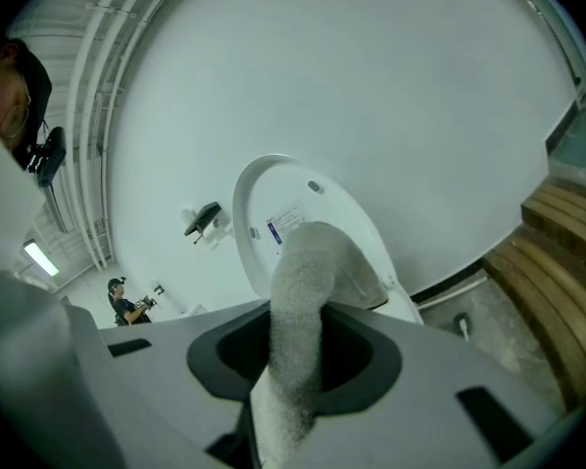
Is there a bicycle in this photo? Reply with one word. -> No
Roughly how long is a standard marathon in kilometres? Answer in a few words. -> About 42 kilometres
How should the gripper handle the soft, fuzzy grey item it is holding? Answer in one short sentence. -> Grip it firmly around a bunched part so it doesn't slip out.
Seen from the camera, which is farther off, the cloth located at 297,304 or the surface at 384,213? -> The surface at 384,213
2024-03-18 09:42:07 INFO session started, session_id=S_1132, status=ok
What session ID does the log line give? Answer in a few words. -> S_1132
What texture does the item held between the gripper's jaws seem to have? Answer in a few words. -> Soft and fuzzy
